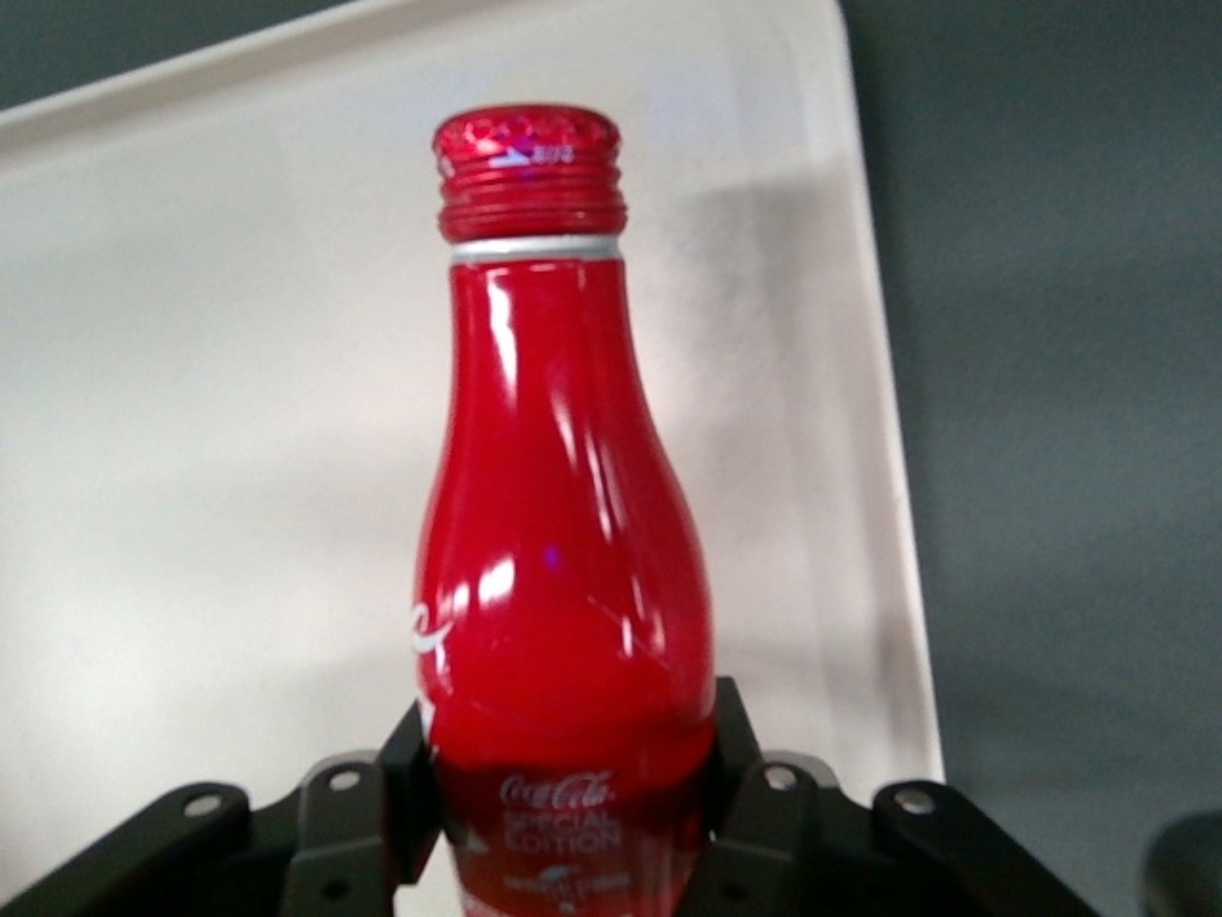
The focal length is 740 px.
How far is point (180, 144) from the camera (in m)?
0.19
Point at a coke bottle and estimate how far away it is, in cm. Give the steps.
Pixel: (554, 554)
Edge pixels: (428, 517), (685, 507)
Apparent size = √((685 − 428)² + (517 − 507)²) = 257 px
Real size ≈ 4.0 cm
Distance = focal length × real size ÷ apparent size = 740 × 4.0 ÷ 257 = 11.5 cm
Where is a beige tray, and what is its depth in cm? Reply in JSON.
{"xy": [210, 381], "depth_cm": 20.1}
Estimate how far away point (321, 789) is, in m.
0.10
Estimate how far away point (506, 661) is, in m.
0.11
